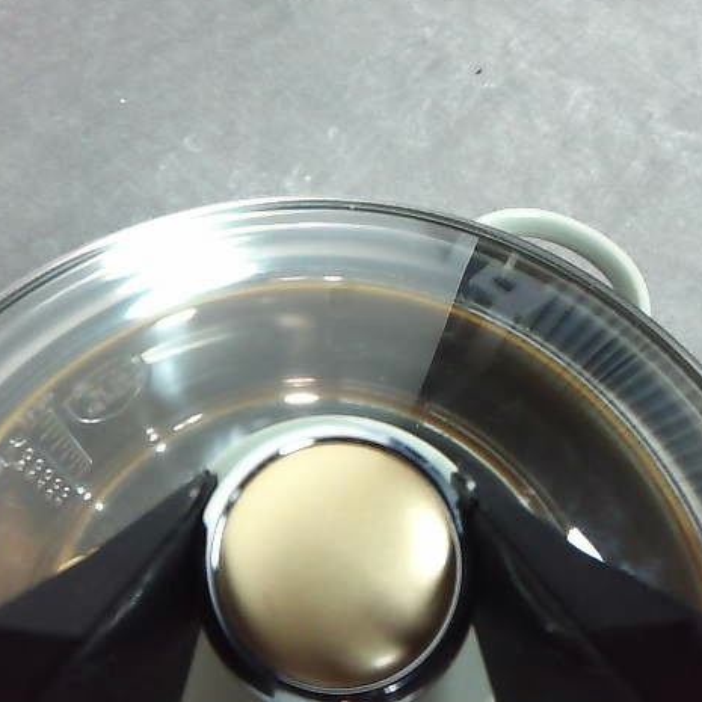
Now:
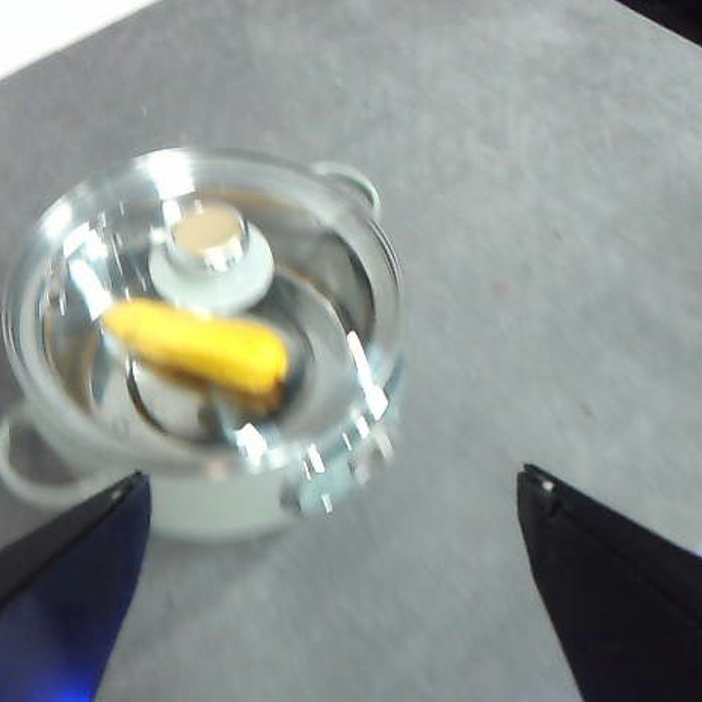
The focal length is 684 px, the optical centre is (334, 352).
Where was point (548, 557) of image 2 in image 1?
on the gripper
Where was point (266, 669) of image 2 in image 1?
out of view
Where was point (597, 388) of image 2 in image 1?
out of view
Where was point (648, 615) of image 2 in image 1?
on the gripper
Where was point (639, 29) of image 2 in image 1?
out of view
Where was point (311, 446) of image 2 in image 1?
out of view
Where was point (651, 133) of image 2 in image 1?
out of view
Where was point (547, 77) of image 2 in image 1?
out of view
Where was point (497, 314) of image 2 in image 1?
out of view
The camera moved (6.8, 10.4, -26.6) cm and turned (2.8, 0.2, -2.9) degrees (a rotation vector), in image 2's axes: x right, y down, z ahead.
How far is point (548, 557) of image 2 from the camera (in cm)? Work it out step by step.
Match in image 1: it moves with the camera, so can't triangulate
Depth by eye ≈ 11.7 cm
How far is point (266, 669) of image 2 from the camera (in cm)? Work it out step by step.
Match in image 1: out of view, so can't triangulate
Depth by eye ≈ 44.7 cm
